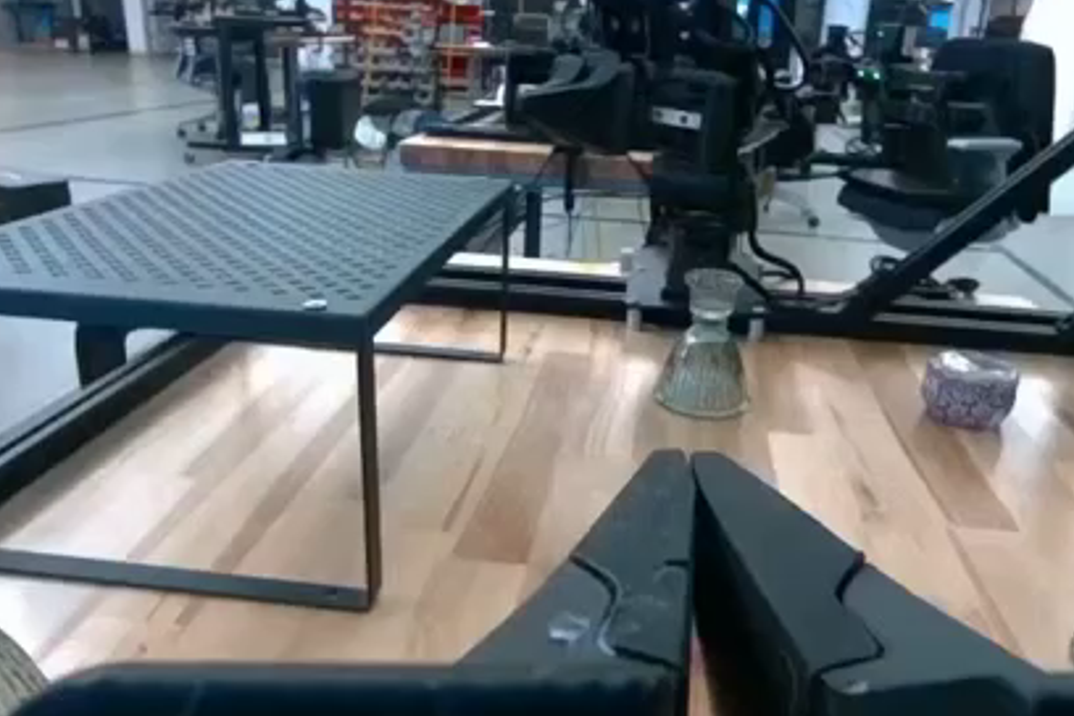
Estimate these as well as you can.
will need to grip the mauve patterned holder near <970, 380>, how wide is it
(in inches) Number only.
2.4

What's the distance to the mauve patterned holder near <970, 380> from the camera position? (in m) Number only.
0.585

